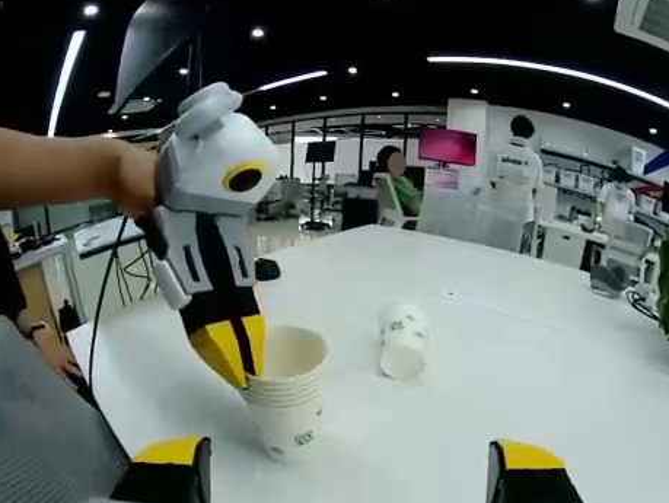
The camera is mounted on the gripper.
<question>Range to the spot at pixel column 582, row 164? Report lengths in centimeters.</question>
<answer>364.5 cm or so.</answer>
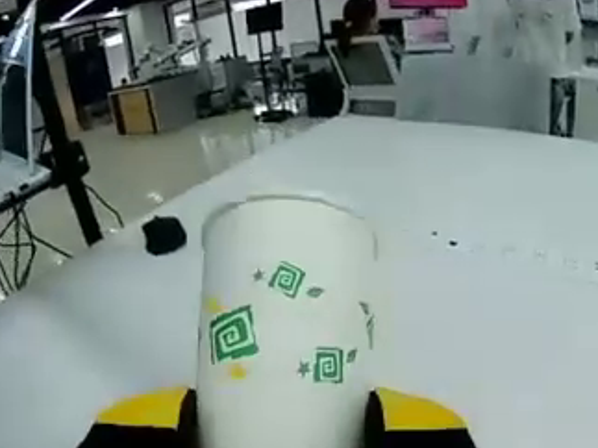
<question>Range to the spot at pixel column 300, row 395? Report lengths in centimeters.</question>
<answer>9.2 cm or so.</answer>
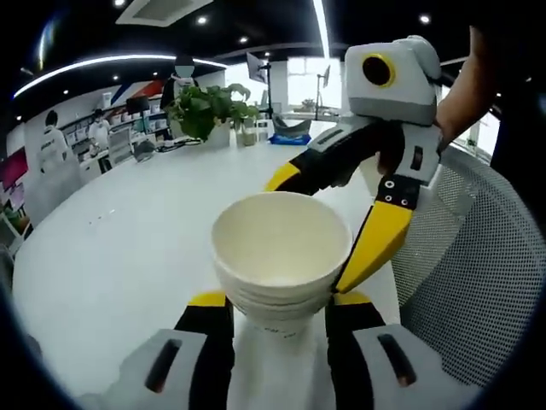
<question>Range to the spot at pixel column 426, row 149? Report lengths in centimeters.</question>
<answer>8.5 cm or so.</answer>
